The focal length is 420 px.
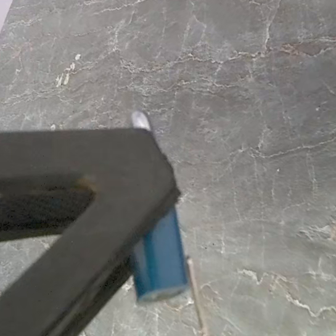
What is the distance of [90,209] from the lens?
80mm

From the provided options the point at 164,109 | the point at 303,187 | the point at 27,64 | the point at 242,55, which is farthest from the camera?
the point at 27,64

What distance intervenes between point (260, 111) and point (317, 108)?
0.037 meters

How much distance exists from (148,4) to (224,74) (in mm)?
109

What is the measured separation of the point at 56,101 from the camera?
0.392 meters

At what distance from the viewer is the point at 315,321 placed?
0.674ft

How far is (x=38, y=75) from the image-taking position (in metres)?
0.422

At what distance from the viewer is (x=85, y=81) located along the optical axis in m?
0.372

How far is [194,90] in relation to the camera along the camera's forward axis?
28.9cm

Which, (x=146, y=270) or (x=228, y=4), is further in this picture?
(x=228, y=4)

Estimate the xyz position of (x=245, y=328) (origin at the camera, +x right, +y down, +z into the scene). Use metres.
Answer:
(0.044, 0.081, 0.229)

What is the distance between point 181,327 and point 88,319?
175 millimetres

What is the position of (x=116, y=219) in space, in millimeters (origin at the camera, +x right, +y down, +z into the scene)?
(-9, 9, 80)

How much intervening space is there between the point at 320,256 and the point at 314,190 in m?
0.032

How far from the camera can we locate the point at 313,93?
0.756ft

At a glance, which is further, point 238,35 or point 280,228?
point 238,35

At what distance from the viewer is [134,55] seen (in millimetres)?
338

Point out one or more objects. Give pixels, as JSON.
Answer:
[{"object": "key", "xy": [202, 320]}]
